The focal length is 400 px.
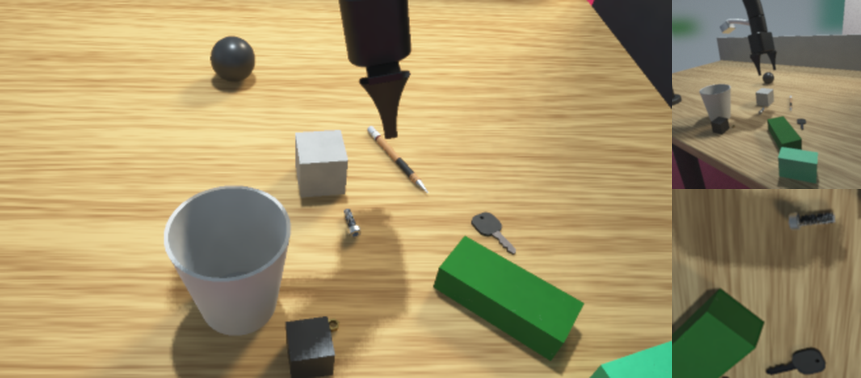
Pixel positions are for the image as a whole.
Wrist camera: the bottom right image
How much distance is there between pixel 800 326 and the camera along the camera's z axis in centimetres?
33.3

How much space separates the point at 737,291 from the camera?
326mm

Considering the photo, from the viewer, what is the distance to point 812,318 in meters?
0.326

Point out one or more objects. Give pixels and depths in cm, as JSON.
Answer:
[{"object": "bolt", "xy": [809, 220], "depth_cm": 26.5}, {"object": "block", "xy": [700, 351], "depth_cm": 32.8}, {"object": "key", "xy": [801, 362], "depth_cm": 35.0}]

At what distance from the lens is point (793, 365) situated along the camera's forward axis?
35.5 centimetres
